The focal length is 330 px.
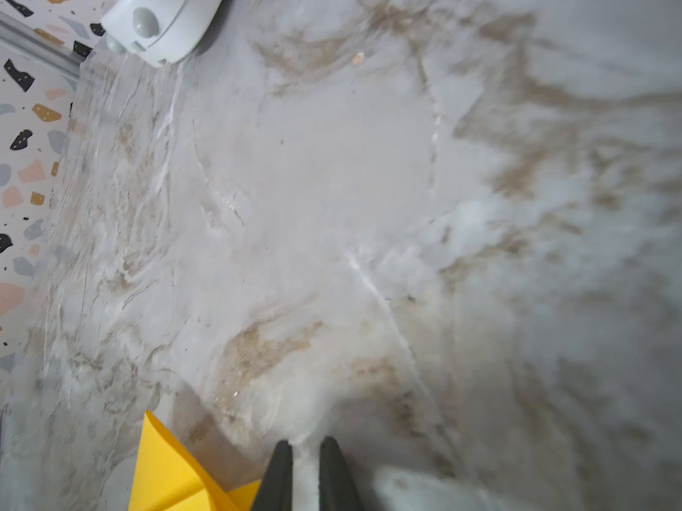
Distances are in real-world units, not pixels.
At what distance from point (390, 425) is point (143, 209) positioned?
0.737 ft

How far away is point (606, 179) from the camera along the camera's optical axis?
2.82 inches

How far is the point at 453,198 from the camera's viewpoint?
0.090 meters

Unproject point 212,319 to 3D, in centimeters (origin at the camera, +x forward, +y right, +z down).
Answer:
(14.7, -6.0, 2.8)

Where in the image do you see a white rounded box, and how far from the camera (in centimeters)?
(169, 16), 17.6 centimeters

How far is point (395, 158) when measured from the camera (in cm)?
10.3

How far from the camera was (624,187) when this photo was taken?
7.0 centimetres

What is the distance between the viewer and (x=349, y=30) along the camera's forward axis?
12.8 centimetres

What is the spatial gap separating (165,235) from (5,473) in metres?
0.454

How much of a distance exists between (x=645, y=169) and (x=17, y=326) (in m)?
0.794

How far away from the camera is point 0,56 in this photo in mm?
505

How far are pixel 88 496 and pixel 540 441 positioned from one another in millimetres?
269

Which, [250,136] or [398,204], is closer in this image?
[398,204]

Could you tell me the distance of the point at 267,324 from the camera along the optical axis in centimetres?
12.4

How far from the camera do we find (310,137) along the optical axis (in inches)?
5.12

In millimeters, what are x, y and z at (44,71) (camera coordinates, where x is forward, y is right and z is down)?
(549, -530, -307)

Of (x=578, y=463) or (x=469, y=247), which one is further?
(x=469, y=247)

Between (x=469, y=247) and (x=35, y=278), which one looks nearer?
(x=469, y=247)
